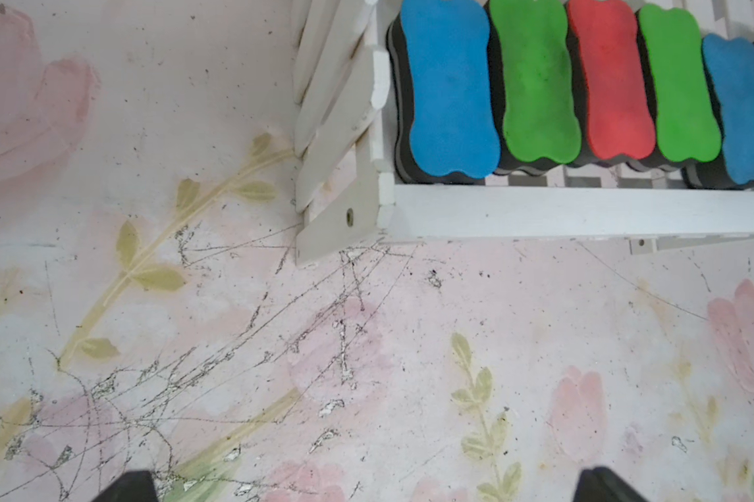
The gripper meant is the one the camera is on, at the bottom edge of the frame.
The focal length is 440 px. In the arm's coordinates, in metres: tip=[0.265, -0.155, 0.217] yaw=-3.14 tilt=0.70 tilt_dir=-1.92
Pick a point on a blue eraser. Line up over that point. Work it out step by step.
Blue eraser: at (437, 36)
Where the gripper would land: (279, 387)
Offset right in the picture ≈ 0.042 m
Offset up in the picture ≈ 0.140 m
Picture right, in the arm's axes = (cos(yaw), sin(yaw)) = (cos(-3.14), sin(-3.14)) = (-1.000, -0.002)
Picture up, in the arm's axes = (-sin(yaw), cos(yaw)) = (0.002, -1.000)
Move = offset right · picture right + offset up · picture up = 0.042 · (-1.000, -0.002) + 0.140 · (0.002, -1.000) = (-0.042, -0.140) m
Target = tip + move = (0.265, -0.155) + (-0.042, -0.140) = (0.223, -0.295) m
Distance to move = √((-0.042)² + (-0.140)²) = 0.146 m
Lined up before the move (within 0.02 m)? 0.146 ≥ 0.02, so no
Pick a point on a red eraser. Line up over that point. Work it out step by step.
Red eraser: at (604, 22)
Where the gripper would land: (279, 387)
Offset right in the picture ≈ 0.123 m
Offset up in the picture ≈ 0.160 m
Picture right, in the arm's axes = (cos(yaw), sin(yaw)) = (cos(-3.14), sin(-3.14)) = (-1.000, -0.002)
Picture up, in the arm's axes = (-sin(yaw), cos(yaw)) = (0.002, -1.000)
Move = offset right · picture right + offset up · picture up = 0.123 · (-1.000, -0.002) + 0.160 · (0.002, -1.000) = (-0.123, -0.160) m
Target = tip + move = (0.265, -0.155) + (-0.123, -0.160) = (0.142, -0.315) m
Distance to move = √((-0.123)² + (-0.160)²) = 0.202 m
Lined up before the move (within 0.02 m)? 0.202 ≥ 0.02, so no
